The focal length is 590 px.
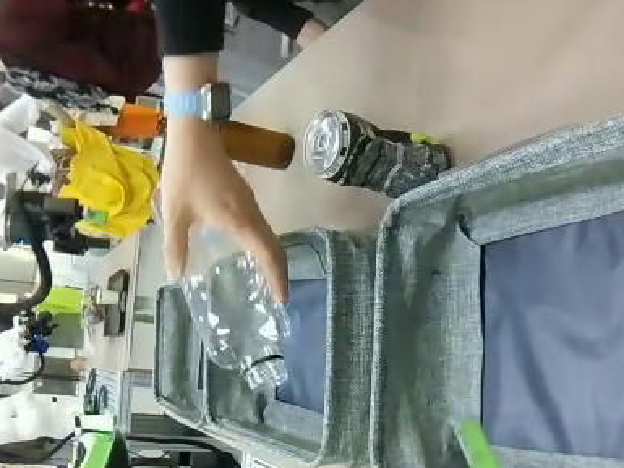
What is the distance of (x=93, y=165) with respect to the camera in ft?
7.819

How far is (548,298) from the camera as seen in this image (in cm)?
39.8

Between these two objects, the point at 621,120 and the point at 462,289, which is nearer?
the point at 621,120

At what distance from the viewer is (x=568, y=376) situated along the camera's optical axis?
0.370 meters

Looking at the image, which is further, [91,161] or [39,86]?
[91,161]

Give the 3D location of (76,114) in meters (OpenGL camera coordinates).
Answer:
(-1.019, 0.543, -2.407)

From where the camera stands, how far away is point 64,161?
2358mm

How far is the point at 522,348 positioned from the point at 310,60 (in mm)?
554

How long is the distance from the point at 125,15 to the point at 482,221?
72.95 inches

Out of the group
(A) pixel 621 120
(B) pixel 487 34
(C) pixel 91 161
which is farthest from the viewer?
(C) pixel 91 161

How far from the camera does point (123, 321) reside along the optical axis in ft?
7.704

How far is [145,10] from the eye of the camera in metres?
1.995

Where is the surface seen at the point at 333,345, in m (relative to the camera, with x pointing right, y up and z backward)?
(0.018, -0.094, -0.492)

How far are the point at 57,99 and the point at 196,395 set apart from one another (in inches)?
59.32

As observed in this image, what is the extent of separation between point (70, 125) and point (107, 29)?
62.8cm

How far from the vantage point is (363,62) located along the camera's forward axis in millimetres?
691

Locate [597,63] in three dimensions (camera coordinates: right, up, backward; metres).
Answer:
(0.211, 0.129, -0.390)

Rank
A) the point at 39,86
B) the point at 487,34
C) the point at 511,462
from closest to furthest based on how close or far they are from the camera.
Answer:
the point at 511,462
the point at 487,34
the point at 39,86

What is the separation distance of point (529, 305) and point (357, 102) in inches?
14.23

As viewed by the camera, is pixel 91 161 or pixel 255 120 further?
pixel 91 161

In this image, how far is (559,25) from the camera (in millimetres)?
425

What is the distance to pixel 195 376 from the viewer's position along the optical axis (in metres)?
1.011

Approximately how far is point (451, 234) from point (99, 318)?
2.524 metres
